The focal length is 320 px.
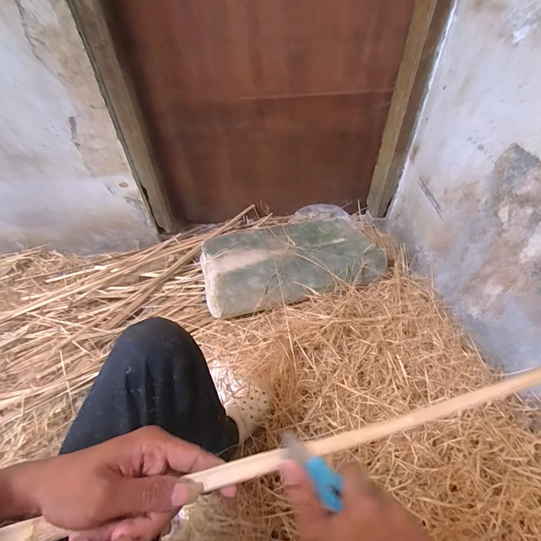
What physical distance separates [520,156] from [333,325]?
58.8 centimetres

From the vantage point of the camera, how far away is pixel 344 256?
41.88 inches

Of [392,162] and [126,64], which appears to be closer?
[126,64]

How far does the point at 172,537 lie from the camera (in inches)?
27.53

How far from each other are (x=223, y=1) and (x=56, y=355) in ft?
3.73

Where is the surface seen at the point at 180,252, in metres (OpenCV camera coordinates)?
(-0.328, -0.067, 1.190)

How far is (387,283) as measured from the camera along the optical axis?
105.5 cm

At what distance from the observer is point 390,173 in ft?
3.89

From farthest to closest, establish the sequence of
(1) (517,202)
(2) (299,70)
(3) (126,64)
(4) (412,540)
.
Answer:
(2) (299,70) > (3) (126,64) > (1) (517,202) > (4) (412,540)

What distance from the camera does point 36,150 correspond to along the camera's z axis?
38.61 inches

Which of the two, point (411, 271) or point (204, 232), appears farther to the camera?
point (204, 232)

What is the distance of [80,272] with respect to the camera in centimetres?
117.4

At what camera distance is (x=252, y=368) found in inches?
34.35

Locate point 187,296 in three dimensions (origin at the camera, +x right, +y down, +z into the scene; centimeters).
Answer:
(-28.0, 8.8, 109.8)

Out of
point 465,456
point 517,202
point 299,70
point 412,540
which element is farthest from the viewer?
point 299,70

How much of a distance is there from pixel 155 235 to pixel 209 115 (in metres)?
0.48

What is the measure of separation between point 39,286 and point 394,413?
47.01 inches

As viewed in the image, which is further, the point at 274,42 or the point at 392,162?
the point at 392,162

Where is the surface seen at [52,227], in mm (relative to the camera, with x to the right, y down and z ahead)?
(-776, -154, 1177)

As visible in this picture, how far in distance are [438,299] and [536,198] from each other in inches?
16.11

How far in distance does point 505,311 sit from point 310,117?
0.88 metres

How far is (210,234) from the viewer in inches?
49.58

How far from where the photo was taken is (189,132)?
1.16m
